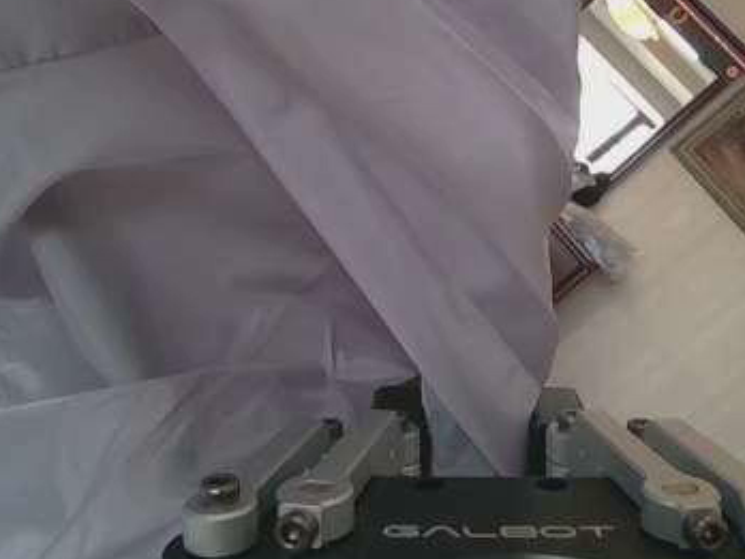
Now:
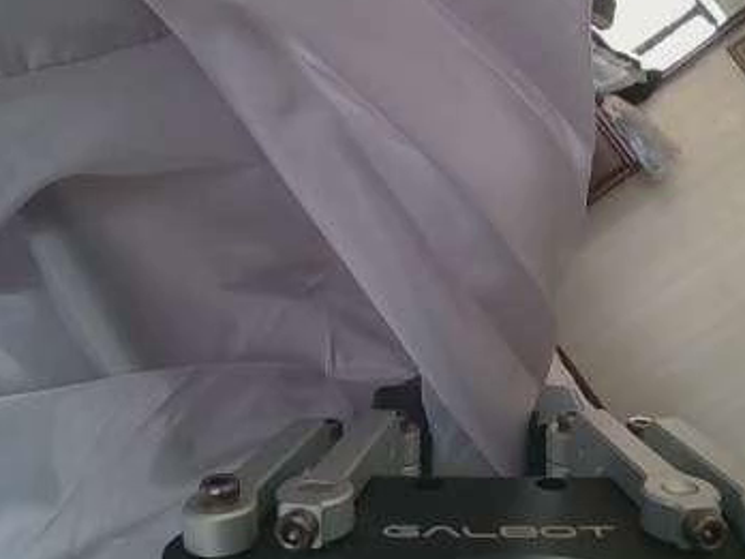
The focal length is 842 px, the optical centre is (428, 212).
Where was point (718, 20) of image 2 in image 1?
[658, 124]
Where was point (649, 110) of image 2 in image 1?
[601, 212]
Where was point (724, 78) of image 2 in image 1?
[670, 177]
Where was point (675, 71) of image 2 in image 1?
[622, 174]
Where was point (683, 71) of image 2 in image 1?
[630, 173]
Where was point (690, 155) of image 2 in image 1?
[644, 253]
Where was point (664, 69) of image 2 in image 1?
[612, 172]
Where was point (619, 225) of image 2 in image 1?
[582, 328]
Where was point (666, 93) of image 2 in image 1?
[616, 195]
